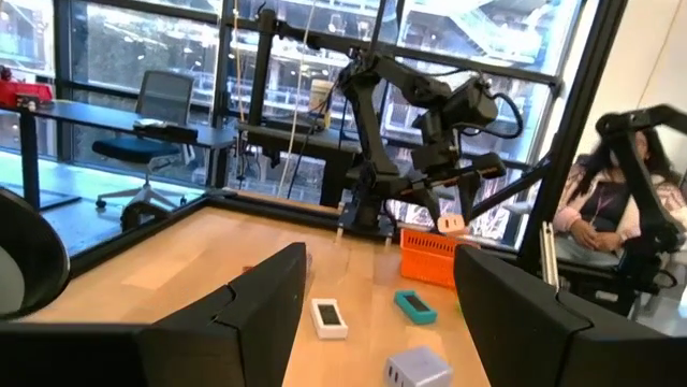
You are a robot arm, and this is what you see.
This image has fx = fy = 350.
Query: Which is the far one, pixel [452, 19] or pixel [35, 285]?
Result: pixel [452, 19]
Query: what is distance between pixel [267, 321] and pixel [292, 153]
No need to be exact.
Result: 119 centimetres
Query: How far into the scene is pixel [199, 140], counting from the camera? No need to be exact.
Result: 208 centimetres
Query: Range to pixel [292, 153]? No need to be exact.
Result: 123 centimetres
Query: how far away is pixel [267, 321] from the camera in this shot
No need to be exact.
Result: 7 centimetres
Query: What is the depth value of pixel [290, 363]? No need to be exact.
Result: 37 centimetres
